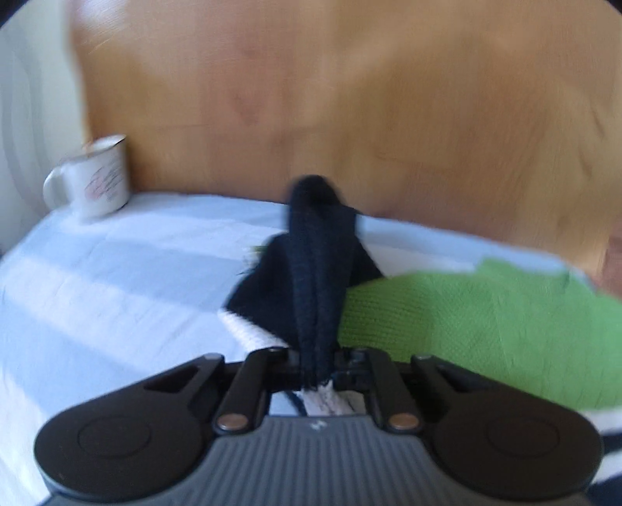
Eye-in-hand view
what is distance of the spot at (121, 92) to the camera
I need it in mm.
~253mm

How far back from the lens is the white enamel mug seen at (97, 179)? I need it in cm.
~27cm

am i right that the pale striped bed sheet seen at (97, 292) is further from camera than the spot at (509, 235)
no

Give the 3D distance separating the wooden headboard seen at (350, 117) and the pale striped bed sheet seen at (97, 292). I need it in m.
~0.28m

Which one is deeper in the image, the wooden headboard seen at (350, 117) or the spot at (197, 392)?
the wooden headboard seen at (350, 117)

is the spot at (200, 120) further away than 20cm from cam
yes

